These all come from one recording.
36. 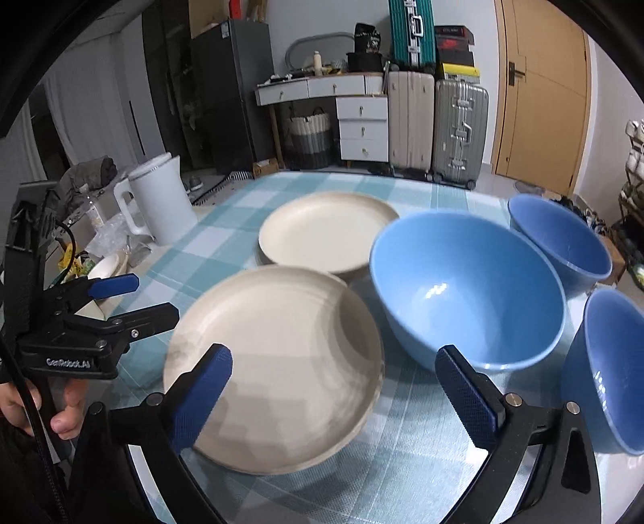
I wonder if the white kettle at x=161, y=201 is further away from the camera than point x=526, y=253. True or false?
True
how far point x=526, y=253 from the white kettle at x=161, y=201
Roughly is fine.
79 centimeters
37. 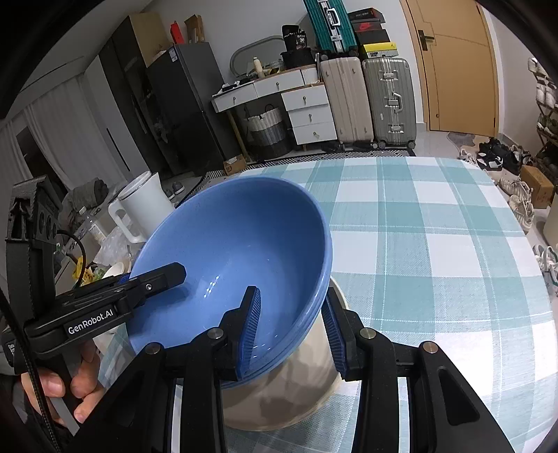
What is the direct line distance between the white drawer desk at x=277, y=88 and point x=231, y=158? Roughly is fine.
About 100 centimeters apart.
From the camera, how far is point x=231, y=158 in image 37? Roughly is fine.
225 centimeters from the camera.
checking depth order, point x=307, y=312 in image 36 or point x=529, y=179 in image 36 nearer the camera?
That would be point x=307, y=312 in image 36.
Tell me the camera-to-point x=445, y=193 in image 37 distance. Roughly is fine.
Estimated at 34 centimeters.
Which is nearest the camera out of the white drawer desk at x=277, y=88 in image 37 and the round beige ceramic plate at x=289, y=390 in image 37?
The round beige ceramic plate, I think.
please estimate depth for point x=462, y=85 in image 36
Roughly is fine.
112 centimeters.
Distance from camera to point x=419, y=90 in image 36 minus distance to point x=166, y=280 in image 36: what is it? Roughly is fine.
92 centimeters more distance.
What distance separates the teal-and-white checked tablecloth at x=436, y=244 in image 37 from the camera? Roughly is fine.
Its depth is about 27 centimeters.
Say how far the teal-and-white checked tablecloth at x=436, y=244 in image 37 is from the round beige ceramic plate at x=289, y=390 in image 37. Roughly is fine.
I'd say 29 centimeters.
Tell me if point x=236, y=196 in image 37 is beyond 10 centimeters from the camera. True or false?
True
